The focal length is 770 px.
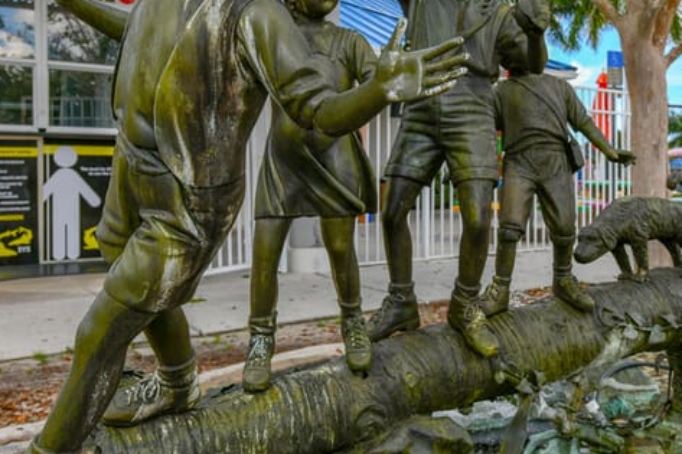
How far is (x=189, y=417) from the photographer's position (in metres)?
2.07

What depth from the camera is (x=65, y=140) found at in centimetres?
781

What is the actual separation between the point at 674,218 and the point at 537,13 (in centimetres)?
103

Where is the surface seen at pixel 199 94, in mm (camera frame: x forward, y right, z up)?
(1785, -324, 308)

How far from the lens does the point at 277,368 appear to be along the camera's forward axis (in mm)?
3679

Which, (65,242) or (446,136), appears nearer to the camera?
(446,136)

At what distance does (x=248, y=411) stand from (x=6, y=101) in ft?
22.8

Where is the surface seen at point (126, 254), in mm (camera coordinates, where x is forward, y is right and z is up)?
(1867, -508, -63)

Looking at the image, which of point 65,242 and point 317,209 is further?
point 65,242

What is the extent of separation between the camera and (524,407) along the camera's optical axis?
188 centimetres

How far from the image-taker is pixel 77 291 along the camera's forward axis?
6.69m

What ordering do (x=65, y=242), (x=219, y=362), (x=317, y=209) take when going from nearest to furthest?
1. (x=317, y=209)
2. (x=219, y=362)
3. (x=65, y=242)

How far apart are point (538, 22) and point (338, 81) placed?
0.75 m

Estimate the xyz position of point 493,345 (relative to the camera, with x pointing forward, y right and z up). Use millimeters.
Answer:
(2496, 499, -382)

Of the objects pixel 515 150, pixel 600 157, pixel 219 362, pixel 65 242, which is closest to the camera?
pixel 515 150

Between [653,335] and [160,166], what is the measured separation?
1.95 metres

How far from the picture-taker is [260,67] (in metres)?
1.73

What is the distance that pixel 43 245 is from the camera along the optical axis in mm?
7937

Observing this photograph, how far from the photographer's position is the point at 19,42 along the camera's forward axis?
26.5 ft

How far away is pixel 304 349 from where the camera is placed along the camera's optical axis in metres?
4.12

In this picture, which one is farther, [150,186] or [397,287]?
[397,287]

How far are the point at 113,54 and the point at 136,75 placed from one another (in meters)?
7.00

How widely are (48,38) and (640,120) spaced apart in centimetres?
597
